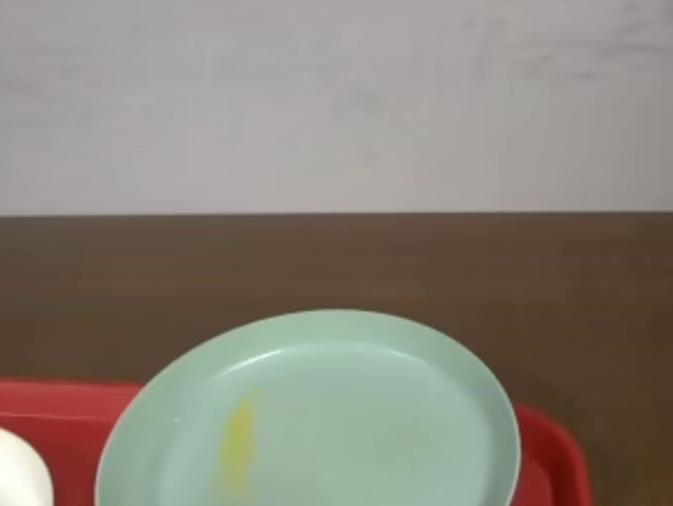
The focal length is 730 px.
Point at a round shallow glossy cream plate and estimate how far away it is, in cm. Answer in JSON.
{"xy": [307, 478], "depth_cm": 33.8}
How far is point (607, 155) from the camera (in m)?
0.592
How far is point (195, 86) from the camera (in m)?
0.599
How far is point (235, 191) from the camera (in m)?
0.643
